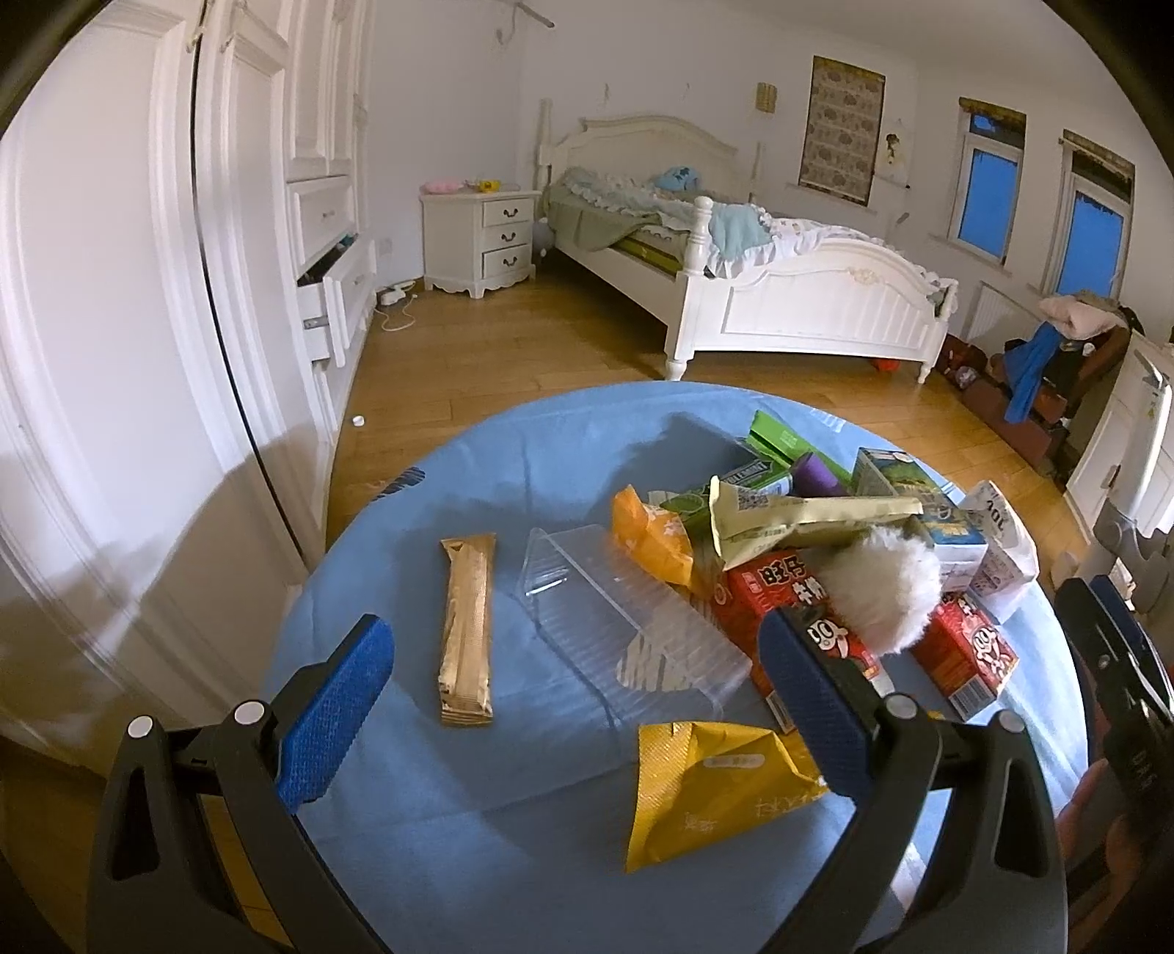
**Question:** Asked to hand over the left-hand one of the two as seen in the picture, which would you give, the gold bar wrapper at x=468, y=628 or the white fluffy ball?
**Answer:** the gold bar wrapper

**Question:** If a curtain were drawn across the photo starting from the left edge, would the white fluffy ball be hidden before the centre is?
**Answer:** no

